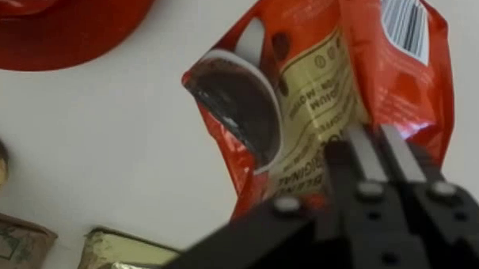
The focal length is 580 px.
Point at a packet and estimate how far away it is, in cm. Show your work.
Pixel: (329, 59)
Edges: (191, 93), (447, 29)
Size in the image = √((447 − 191)² + (93 − 29)²) = 264 px
Actual size ≈ 8.7 cm
Depth = focal length × actual size / size in the image = 580 × 8.7 / 264 = 19.1 cm
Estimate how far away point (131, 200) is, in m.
0.512
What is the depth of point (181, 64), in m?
0.388
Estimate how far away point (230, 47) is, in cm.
19.5
